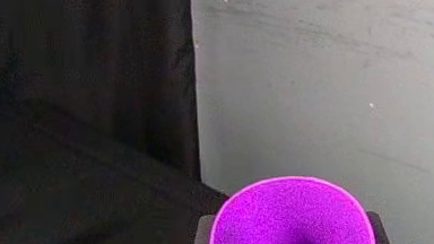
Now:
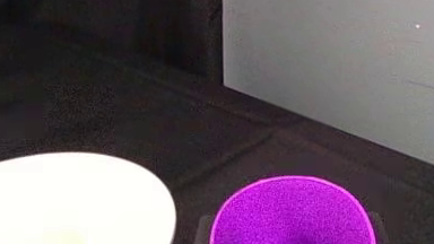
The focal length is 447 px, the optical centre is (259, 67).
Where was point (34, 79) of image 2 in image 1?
[25, 184]
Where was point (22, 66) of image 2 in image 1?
[11, 166]
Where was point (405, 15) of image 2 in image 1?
[360, 94]
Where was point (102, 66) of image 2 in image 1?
[86, 162]
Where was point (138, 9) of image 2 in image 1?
[115, 81]
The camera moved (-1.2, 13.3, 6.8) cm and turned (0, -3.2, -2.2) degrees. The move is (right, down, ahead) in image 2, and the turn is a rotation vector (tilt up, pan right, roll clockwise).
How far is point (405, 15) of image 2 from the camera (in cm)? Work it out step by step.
Same point in image 1: (360, 94)
Lens distortion: small
With the camera's turn undone = (360, 94) rotated by (0, 3.2, 2.2) degrees = (385, 99)
Parallax in y = 99 - 15 = 84 px
Pixels from centre = 99 - 67 = 32 px
Depth = (focal length · move down - pixels from centre · move ahead) / parallax = (447 · 13.3 - 32 · 6.8) / 84 = (5945.1 - 217.6) / 84 = 5727.5 / 84 = 68.2 cm
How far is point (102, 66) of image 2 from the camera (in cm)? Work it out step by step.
Same point in image 1: (86, 162)
Lens distortion: small
With the camera's turn undone = (86, 162) rotated by (0, 3.2, 2.2) degrees = (111, 154)
Parallax in y = 154 - 66 = 88 px
Pixels from centre = 154 - 67 = 87 px
Depth = (focal length · move down - pixels from centre · move ahead) / parallax = (447 · 13.3 - 87 · 6.8) / 88 = (5945.1 - 591.6) / 88 = 5353.5 / 88 = 60.8 cm
